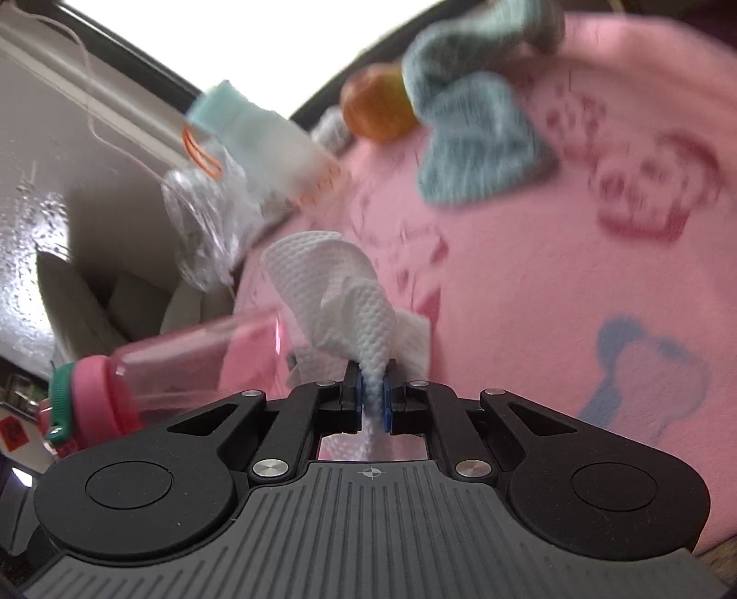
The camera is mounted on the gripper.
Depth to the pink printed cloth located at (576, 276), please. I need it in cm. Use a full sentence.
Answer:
Along the camera's viewing axis, the pink printed cloth located at (576, 276) is 14.0 cm out.
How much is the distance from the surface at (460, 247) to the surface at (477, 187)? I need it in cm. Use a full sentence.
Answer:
A straight line from the surface at (460, 247) to the surface at (477, 187) would be 4.0 cm long.
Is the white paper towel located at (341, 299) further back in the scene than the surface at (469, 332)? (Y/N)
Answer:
N
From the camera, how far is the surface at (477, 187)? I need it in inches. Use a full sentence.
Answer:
Seen from the camera, the surface at (477, 187) lies at a depth of 7.8 in.
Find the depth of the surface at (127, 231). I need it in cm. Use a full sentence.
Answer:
Looking through the camera, the surface at (127, 231) is about 48.8 cm away.
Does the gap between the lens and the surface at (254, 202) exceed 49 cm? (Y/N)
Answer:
N
